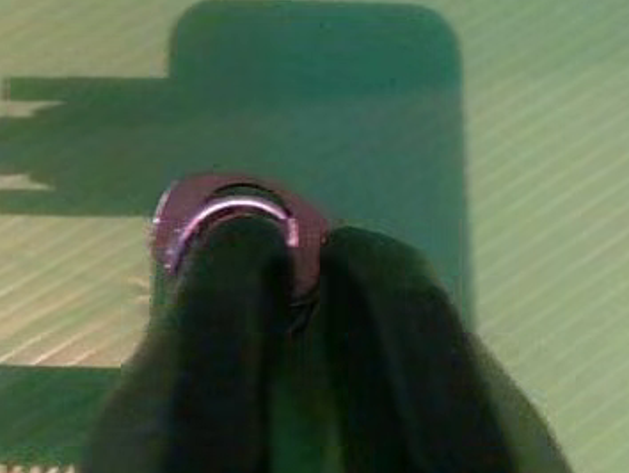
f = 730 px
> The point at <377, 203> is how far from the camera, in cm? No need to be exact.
12
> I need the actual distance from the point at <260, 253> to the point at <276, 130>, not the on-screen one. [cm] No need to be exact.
3
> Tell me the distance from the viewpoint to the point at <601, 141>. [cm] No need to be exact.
12
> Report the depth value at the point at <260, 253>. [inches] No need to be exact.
4
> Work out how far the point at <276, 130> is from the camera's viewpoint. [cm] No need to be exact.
12
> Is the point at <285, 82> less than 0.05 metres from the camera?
No
